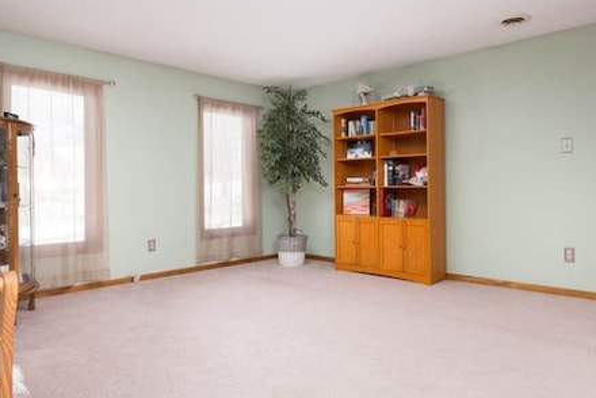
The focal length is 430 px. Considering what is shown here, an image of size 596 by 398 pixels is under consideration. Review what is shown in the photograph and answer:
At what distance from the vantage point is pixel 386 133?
4.72 m

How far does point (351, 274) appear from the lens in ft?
15.9

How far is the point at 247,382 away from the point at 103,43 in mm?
3461

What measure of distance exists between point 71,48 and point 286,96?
7.93 ft

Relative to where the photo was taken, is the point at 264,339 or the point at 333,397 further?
the point at 264,339

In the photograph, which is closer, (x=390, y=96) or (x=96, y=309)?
(x=96, y=309)

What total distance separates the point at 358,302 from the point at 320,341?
3.23 feet

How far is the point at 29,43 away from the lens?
12.9 feet

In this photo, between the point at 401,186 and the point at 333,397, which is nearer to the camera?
the point at 333,397

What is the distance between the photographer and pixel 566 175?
3.75 meters

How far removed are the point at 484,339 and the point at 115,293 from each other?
3.25m

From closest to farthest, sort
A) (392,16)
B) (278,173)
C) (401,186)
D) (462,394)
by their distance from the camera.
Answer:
(462,394)
(392,16)
(401,186)
(278,173)

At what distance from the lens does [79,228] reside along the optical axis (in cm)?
420

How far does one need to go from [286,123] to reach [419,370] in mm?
3762

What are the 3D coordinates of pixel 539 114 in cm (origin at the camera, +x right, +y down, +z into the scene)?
(228, -80, 390)

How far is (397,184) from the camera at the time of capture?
15.3ft

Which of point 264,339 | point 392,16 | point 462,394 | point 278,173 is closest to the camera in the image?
point 462,394

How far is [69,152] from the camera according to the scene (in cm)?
414

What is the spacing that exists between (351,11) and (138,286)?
3298 mm

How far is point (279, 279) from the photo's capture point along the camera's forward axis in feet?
15.1

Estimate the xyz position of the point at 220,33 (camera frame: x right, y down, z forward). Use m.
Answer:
(-0.69, -1.48, 3.81)

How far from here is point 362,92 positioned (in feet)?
16.4

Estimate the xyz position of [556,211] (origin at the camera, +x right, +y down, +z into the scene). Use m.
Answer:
(2.38, 0.12, 3.82)
